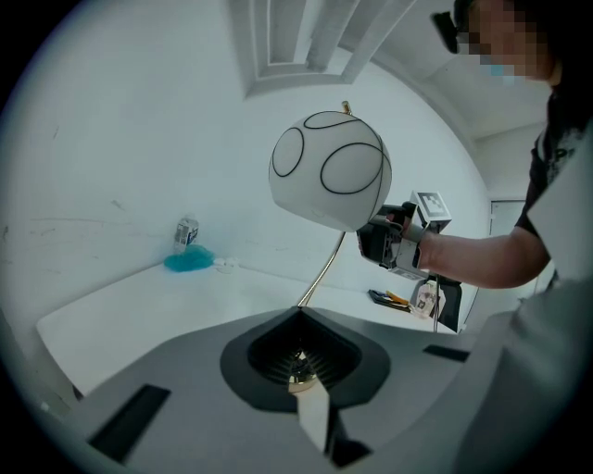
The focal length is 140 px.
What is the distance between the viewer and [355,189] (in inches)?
3.96

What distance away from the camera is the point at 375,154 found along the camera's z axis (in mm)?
93

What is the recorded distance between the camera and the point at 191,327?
213mm

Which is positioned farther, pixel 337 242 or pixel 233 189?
pixel 337 242

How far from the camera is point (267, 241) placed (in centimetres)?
62.1

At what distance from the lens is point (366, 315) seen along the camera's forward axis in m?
0.45

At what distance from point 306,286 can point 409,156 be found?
101.4 cm

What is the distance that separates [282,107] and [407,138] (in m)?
0.83

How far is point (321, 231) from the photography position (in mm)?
651

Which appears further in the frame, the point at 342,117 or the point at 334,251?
the point at 334,251

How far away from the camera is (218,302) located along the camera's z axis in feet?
1.07

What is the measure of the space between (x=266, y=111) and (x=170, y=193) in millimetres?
595

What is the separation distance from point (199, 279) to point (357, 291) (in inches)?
28.95

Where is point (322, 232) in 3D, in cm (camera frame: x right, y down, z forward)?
(12.4, -2.2, 65.2)

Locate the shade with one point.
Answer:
(331,170)

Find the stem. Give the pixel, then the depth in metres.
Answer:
(321, 273), 0.662 metres

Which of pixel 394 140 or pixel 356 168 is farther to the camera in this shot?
pixel 394 140

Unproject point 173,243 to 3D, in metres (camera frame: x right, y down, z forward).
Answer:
(-0.457, 0.024, 0.423)

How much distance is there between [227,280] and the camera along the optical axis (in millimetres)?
455
